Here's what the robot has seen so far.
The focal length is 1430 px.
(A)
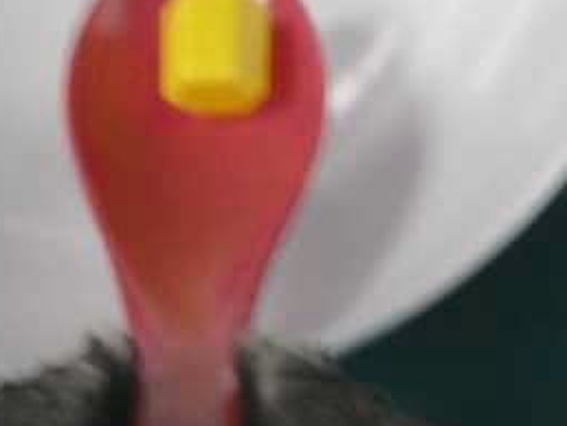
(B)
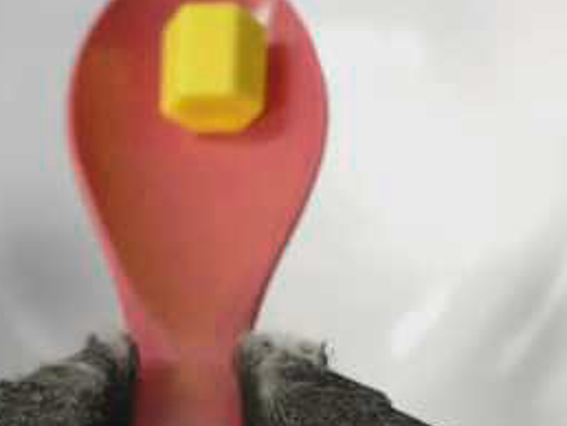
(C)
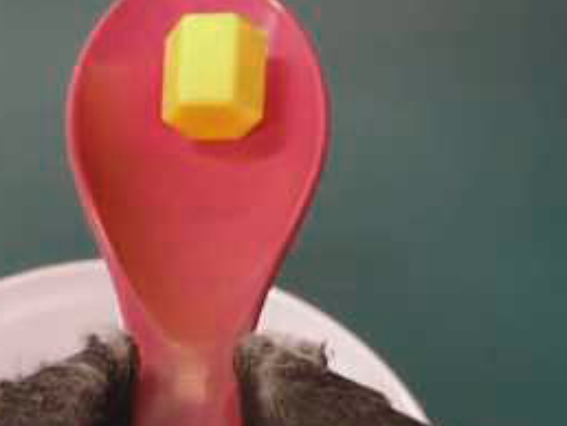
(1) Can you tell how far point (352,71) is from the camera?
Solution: ~482 millimetres
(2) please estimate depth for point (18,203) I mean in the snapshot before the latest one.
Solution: ~298 millimetres
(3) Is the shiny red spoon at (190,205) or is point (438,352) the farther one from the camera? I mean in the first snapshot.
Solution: Point (438,352)
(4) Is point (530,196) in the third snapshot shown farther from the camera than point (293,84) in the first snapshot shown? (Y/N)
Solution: Y
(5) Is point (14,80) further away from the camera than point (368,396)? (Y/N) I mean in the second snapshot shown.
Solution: Y
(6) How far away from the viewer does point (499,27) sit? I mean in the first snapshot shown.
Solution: ~222 millimetres
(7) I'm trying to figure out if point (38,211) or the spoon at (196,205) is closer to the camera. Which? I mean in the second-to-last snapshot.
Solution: The spoon at (196,205)
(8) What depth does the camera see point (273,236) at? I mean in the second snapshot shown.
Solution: ~170 millimetres
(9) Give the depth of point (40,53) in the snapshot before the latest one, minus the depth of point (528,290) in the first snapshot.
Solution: 57 millimetres
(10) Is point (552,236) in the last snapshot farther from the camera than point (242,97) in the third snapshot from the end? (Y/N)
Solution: Y
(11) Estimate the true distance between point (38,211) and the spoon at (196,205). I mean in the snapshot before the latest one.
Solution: ~132 millimetres
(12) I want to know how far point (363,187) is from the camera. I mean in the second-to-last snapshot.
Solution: ~309 millimetres
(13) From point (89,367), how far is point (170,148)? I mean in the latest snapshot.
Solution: ~50 millimetres
